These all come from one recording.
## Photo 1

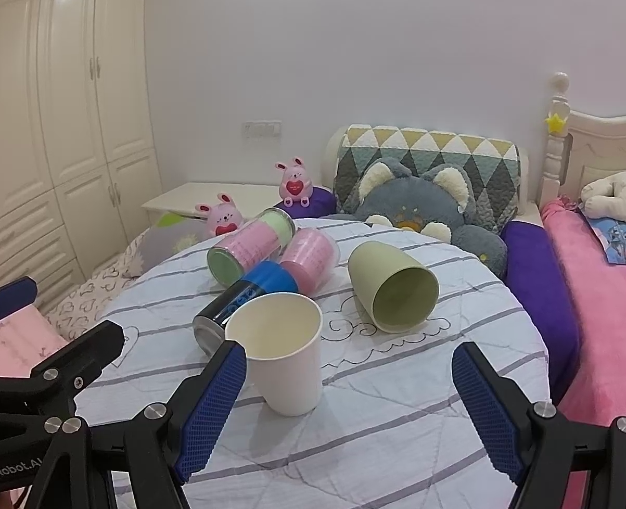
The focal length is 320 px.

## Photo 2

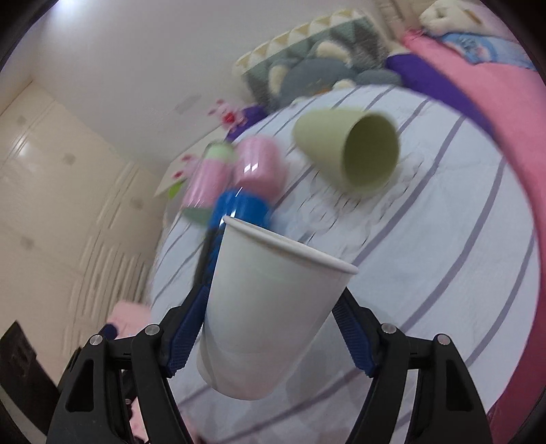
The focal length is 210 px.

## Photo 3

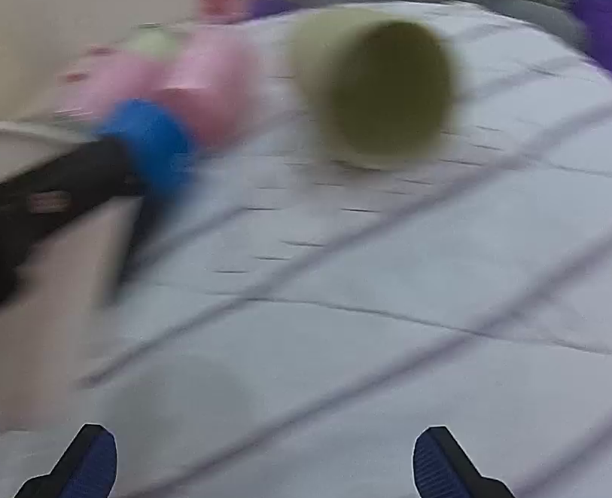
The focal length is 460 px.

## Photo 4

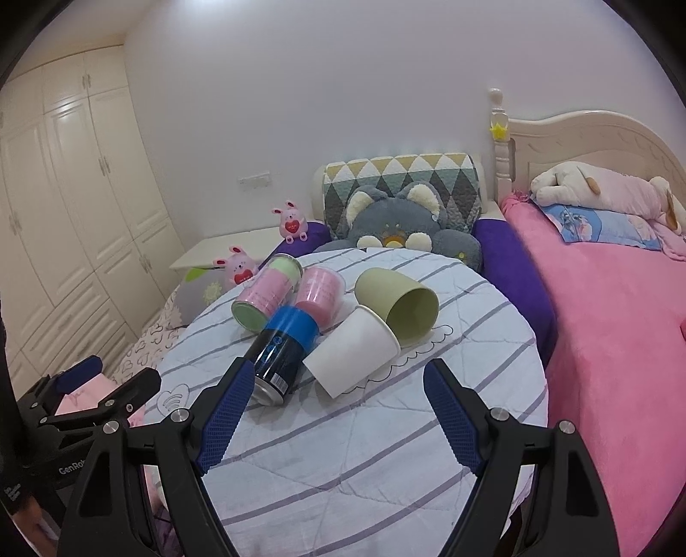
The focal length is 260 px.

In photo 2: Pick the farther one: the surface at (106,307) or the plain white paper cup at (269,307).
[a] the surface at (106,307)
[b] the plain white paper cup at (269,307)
[a] the surface at (106,307)
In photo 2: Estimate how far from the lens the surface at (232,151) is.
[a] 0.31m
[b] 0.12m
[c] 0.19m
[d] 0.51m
[a] 0.31m
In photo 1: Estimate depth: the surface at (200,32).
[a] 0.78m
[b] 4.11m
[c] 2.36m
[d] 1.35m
[d] 1.35m
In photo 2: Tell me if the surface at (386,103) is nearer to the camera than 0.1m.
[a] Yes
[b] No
[b] No
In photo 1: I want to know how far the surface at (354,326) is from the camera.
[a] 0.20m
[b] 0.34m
[b] 0.34m
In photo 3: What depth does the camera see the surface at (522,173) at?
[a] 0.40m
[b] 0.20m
[b] 0.20m
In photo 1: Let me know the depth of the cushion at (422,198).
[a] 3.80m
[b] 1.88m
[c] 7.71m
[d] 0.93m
[d] 0.93m
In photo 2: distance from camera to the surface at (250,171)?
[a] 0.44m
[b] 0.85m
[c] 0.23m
[c] 0.23m
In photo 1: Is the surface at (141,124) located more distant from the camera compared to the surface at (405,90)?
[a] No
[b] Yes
[b] Yes
